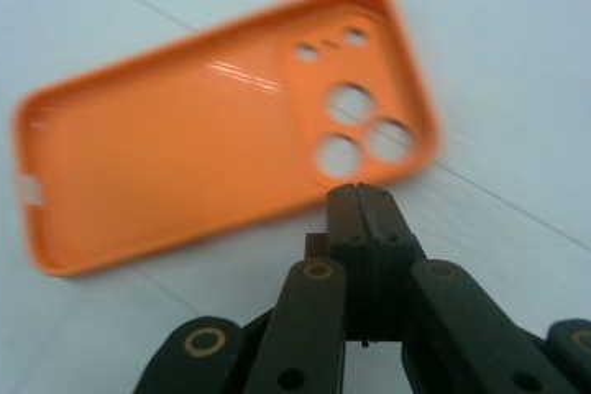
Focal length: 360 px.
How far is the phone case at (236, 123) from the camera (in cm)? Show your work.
True size ≈ 16.4 cm
Opposite edges: (21, 190), (414, 69)
Size in the image = sqrt((414 - 21)^2 + (190 - 69)^2) = 411 px
Distance = focal length * true size / size in the image = 360 * 16.4 / 411 = 14.4 cm
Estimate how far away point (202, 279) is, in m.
0.131
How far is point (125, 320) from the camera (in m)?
0.132
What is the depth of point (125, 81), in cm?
14.6
